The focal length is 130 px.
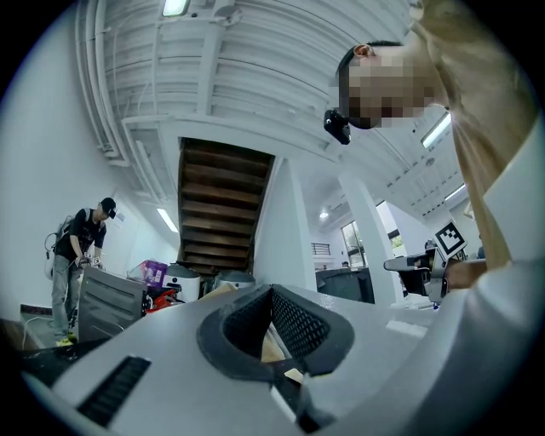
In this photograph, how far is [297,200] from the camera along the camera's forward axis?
4.179 ft

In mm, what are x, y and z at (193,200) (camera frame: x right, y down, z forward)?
(-1290, -293, 1881)

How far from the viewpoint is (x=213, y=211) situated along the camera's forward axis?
1.93 metres

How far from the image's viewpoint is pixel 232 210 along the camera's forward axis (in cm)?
204.1

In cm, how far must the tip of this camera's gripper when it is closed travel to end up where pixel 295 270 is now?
104.6

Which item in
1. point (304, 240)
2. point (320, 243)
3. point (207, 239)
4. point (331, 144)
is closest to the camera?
point (304, 240)

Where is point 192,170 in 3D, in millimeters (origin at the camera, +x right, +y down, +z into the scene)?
(-1159, -684, 1594)

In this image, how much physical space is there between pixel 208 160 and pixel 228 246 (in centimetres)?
157.7

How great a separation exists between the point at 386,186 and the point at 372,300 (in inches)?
97.40

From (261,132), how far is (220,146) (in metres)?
0.69

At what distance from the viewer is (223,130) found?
49.23 inches

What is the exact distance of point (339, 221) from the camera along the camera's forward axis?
6904 millimetres

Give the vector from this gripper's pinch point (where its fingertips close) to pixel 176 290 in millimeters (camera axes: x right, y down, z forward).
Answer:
(-971, 668, 893)

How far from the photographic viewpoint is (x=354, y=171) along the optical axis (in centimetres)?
173.2

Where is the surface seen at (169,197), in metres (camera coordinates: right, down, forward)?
(-2.301, -0.459, 2.392)

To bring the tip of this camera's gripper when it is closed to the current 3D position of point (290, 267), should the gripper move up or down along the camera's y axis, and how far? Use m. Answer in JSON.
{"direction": "down", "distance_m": 0.403}

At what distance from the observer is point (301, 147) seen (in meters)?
1.48

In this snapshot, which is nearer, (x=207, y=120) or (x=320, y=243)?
(x=207, y=120)

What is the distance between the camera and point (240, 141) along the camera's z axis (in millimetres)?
1395

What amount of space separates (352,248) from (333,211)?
2.27 meters

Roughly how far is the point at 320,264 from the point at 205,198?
6.35 metres

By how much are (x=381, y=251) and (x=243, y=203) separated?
78.00 inches

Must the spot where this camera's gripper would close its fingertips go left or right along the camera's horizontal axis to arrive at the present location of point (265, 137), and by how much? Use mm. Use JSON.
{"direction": "left", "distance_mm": 103}

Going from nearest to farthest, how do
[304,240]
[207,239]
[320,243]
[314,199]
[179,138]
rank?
[304,240], [179,138], [207,239], [314,199], [320,243]

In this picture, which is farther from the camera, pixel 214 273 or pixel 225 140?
pixel 214 273

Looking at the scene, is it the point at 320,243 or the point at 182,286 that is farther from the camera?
the point at 320,243

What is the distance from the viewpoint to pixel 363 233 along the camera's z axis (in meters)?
1.36
